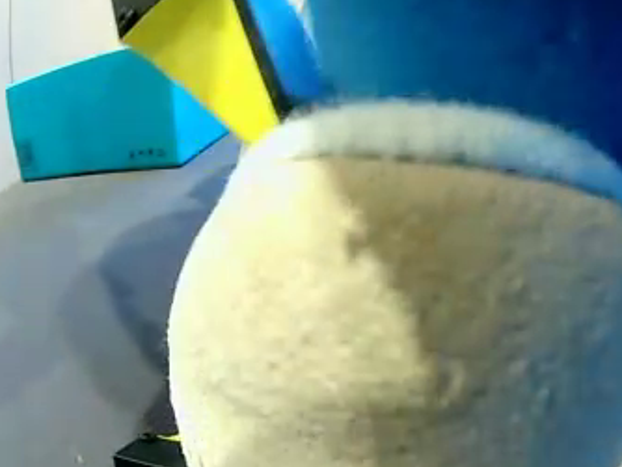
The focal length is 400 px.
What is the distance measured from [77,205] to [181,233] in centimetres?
17.0

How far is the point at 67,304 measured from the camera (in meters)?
0.213

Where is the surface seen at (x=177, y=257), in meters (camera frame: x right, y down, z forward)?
(-0.089, 0.014, 0.251)

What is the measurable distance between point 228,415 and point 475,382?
1.25 inches

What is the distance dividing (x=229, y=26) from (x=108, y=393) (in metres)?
0.166

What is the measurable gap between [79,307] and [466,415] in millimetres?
237

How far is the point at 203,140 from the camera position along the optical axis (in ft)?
1.526

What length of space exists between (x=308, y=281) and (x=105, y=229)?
1.013 feet

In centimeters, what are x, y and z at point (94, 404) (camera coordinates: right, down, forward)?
(-10.3, 7.2, 14.7)

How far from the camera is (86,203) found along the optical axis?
355 millimetres

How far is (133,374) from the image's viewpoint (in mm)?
163

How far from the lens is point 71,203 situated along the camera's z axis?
36.2cm

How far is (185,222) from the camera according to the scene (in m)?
0.296

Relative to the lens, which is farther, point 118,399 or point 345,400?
point 118,399

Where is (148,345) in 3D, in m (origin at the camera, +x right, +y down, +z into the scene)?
(-0.084, 0.052, 0.180)

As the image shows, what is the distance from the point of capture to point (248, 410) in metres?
0.046

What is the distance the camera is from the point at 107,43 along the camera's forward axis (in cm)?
176.6

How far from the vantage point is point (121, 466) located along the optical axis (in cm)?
6.3

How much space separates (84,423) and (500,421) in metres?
0.170

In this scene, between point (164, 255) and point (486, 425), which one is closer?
point (486, 425)

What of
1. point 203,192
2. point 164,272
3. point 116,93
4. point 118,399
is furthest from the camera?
point 116,93

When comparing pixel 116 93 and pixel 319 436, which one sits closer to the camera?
pixel 319 436

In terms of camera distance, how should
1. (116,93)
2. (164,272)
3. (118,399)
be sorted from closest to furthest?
(118,399)
(164,272)
(116,93)
